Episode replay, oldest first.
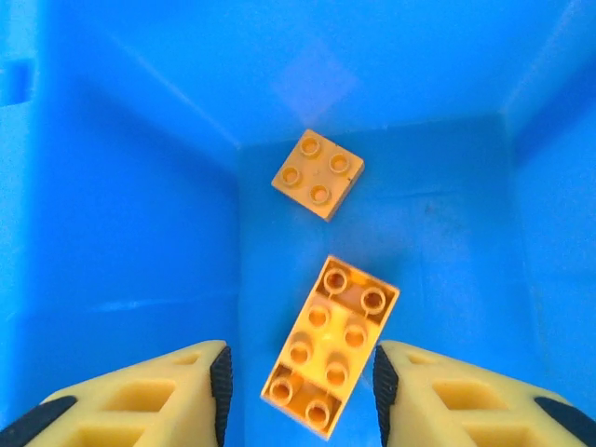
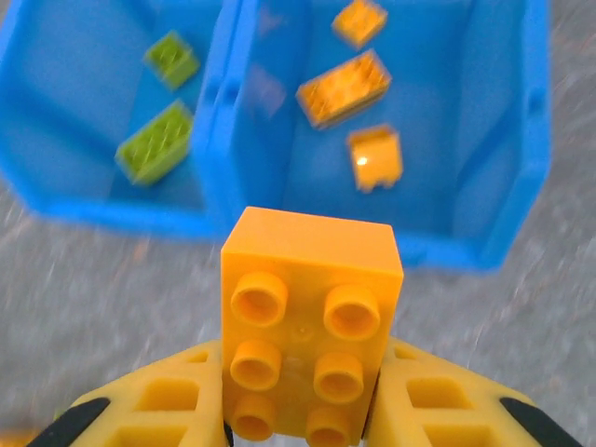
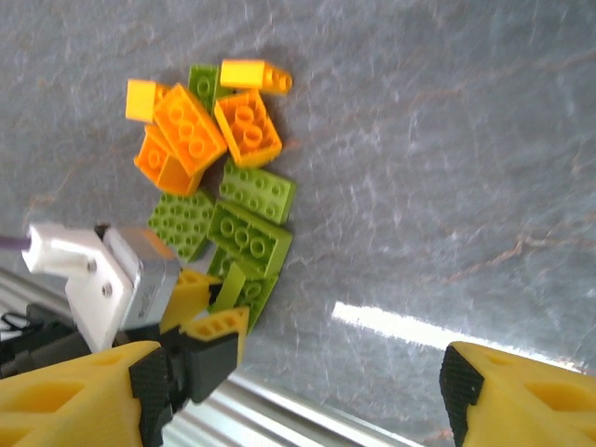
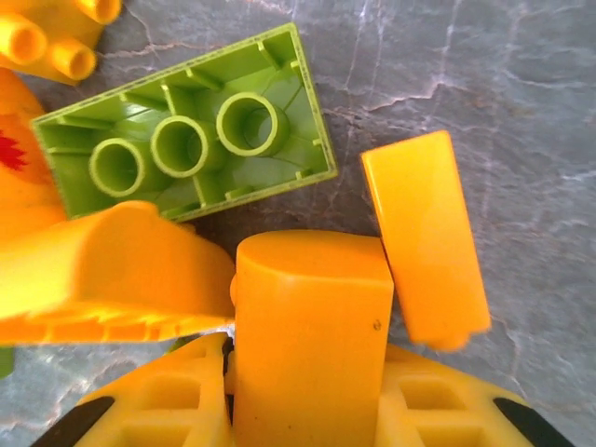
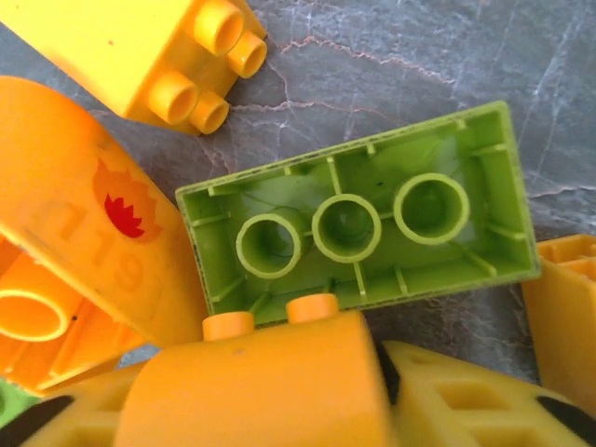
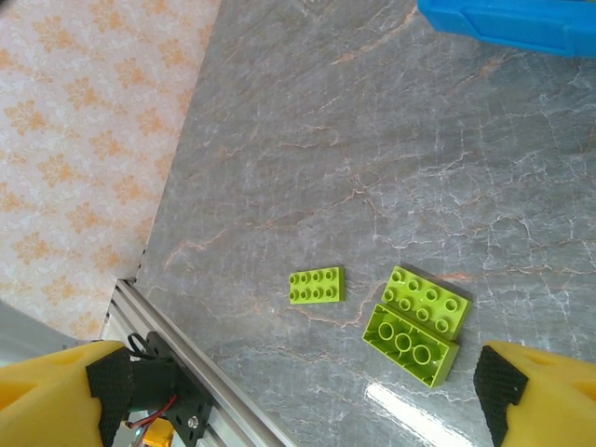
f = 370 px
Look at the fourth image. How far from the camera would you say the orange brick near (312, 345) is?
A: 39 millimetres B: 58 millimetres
B
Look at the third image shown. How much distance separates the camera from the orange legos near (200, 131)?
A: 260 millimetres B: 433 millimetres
A
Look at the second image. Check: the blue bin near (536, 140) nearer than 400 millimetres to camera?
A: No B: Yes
B
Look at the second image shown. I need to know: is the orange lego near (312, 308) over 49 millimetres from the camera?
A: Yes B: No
A
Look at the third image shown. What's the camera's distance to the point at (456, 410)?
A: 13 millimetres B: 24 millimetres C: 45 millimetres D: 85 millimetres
D
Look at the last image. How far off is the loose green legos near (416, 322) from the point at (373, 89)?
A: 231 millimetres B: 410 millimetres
A
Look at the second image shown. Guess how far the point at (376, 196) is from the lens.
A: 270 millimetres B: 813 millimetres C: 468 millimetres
A
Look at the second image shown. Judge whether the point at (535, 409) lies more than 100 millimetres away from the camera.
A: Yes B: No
B
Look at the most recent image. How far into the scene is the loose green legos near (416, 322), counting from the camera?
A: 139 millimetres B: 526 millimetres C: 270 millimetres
C
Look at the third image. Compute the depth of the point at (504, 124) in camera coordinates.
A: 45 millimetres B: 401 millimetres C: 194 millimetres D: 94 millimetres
C
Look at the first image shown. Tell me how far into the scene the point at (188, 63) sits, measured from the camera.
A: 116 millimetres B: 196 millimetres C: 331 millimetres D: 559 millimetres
A
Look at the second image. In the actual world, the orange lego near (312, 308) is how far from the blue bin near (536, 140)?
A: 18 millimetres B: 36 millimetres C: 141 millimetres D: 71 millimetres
C
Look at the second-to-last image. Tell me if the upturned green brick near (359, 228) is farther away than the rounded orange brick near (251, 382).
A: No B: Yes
B
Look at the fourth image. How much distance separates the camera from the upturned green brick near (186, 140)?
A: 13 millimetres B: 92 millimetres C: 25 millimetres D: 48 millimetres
B
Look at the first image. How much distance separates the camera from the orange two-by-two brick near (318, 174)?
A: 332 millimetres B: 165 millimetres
B
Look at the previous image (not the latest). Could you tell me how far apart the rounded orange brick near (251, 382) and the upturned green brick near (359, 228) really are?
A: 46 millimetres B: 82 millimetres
A
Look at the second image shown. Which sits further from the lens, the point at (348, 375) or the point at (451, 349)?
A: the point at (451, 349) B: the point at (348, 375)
A
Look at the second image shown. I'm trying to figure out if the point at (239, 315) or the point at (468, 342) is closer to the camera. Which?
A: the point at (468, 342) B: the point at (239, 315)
B
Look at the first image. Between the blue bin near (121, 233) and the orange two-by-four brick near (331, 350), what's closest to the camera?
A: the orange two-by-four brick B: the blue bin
B
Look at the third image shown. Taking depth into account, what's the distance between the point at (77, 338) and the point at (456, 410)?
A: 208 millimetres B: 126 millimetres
A
